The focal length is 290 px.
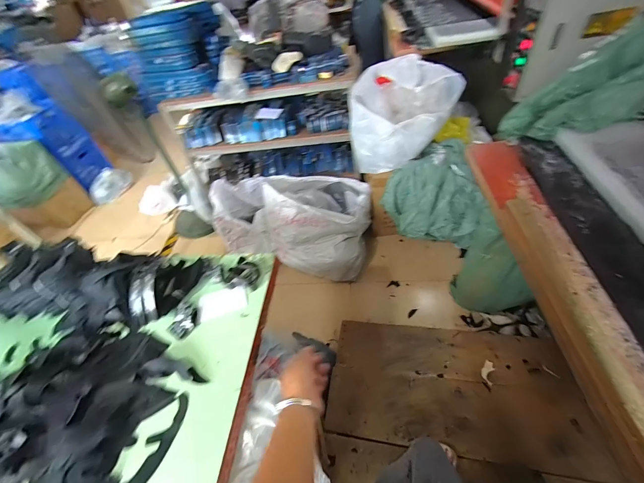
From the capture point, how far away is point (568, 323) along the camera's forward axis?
1.529ft

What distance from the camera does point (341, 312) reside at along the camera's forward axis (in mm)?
1766

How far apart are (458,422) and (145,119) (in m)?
2.308

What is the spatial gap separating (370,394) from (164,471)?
2.779 feet

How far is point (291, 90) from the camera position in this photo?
1.512m

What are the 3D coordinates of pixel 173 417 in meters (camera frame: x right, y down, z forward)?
(-0.381, 0.452, 0.743)

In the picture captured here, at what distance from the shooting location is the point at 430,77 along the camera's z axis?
1355 millimetres

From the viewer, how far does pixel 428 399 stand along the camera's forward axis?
121.5 centimetres

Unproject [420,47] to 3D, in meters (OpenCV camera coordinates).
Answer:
(0.517, -1.012, 1.509)

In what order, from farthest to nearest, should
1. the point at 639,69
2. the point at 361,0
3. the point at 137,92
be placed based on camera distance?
the point at 361,0, the point at 137,92, the point at 639,69

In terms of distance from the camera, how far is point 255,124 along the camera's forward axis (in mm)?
1670

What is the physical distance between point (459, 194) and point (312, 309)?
3.562 ft

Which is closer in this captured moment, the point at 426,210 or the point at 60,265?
the point at 60,265

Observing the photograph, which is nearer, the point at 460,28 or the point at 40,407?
the point at 40,407

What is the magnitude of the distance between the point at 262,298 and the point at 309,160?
4.182ft

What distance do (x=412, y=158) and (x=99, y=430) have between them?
1579 millimetres

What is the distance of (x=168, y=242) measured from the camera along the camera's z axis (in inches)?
90.33

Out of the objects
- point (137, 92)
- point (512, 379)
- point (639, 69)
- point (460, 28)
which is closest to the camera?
point (639, 69)

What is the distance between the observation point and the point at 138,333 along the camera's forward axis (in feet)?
3.054

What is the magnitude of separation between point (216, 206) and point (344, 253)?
801mm

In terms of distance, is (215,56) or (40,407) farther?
(215,56)

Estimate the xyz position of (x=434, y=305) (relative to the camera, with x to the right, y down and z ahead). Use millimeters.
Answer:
(640, 361, 1638)

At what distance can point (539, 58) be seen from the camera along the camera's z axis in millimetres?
1086
